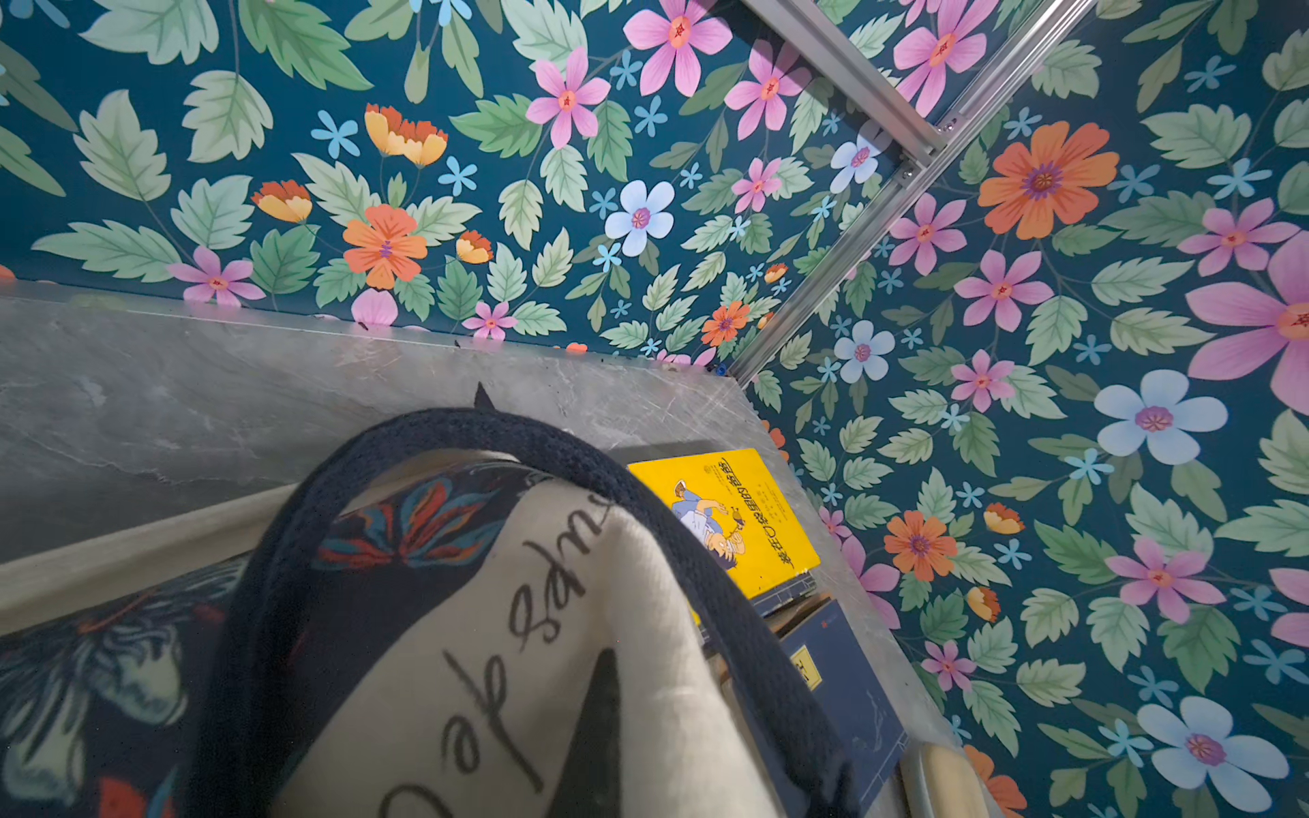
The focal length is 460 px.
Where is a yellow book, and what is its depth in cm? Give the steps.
Position in the image: (720, 492)
Opposite edges: (689, 456), (798, 575)
Size in the image = sqrt((798 - 689)^2 + (575 - 456)^2) = 161 px
True size ≈ 16.0 cm
Distance = focal length * true size / size in the image = 460 * 16.0 / 161 = 45.7 cm
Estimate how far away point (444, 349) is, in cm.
49.4
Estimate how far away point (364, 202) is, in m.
0.398
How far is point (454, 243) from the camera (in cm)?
45.7
